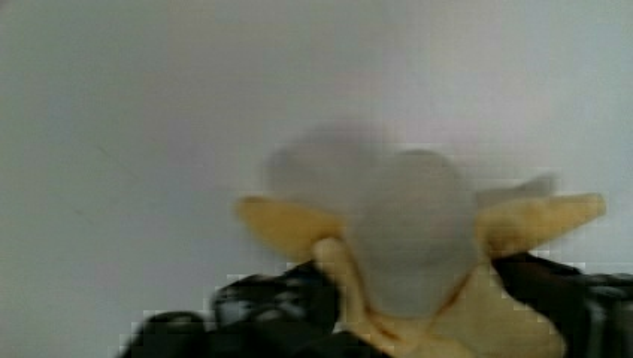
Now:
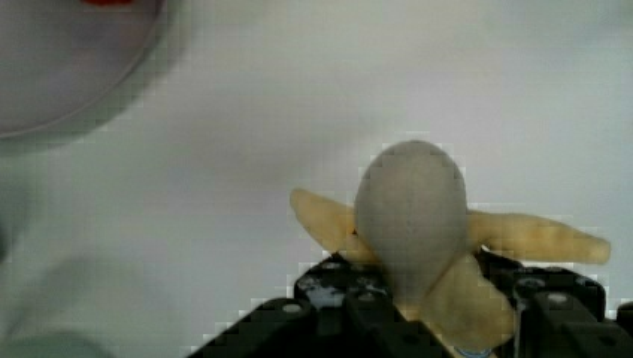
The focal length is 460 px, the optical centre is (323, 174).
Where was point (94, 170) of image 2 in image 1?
out of view
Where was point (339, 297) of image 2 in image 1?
on the gripper
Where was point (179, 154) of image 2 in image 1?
[46, 150]
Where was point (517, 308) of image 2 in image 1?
on the gripper
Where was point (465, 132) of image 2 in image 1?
[583, 111]
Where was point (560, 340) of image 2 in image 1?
on the gripper
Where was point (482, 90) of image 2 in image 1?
[614, 34]
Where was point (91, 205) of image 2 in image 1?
out of view
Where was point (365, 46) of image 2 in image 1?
out of view
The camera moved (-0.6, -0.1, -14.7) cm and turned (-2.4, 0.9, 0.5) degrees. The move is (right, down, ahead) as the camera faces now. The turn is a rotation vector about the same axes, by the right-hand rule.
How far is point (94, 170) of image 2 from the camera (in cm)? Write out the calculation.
Match in image 1: out of view, so can't triangulate
Depth by eye: about 31.6 cm
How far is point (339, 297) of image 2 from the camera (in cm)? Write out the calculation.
Match in image 1: it moves with the camera, so can't triangulate
Depth by eye: about 11.9 cm
